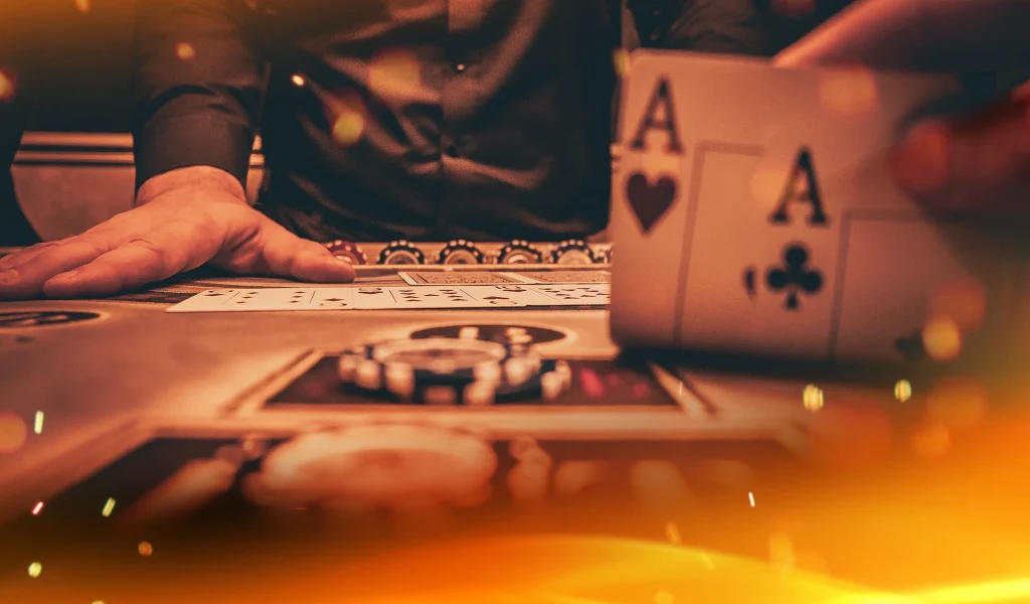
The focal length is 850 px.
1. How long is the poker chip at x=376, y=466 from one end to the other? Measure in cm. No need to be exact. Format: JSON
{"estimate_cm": 4}
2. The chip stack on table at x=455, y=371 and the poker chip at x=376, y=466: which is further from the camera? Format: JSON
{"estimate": "chip stack on table"}
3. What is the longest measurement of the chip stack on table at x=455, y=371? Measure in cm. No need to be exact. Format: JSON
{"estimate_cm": 5}
